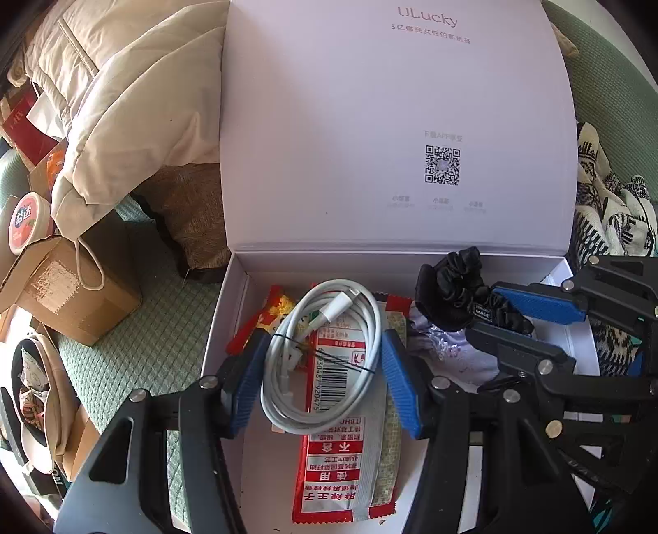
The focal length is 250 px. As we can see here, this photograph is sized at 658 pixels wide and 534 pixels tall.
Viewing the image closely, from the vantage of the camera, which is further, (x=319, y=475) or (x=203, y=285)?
(x=203, y=285)

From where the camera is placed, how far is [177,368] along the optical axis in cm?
16.5

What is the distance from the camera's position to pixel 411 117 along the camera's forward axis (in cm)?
10.7

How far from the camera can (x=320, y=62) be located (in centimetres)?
9.6

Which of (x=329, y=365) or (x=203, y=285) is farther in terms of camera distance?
(x=203, y=285)

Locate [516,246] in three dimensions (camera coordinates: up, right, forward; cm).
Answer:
(1.2, 12.3, 12.9)

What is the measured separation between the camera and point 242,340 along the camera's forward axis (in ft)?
0.451

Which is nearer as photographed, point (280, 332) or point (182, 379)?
point (280, 332)

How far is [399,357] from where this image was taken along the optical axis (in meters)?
0.095

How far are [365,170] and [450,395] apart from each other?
10.7 cm

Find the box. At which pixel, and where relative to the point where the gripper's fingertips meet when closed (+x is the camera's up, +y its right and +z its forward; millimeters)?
[230, 295], offset (16, -56, 11)

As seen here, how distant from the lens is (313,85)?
0.102 m

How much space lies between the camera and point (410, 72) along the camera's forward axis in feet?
0.315

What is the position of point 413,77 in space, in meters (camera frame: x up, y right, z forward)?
(0.096, 0.045, 0.097)

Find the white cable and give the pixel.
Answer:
(325, 357)

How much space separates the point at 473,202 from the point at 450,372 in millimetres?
101

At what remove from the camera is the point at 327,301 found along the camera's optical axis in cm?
12.7

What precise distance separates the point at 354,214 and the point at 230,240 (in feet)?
0.238

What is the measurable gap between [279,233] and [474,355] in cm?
13.6
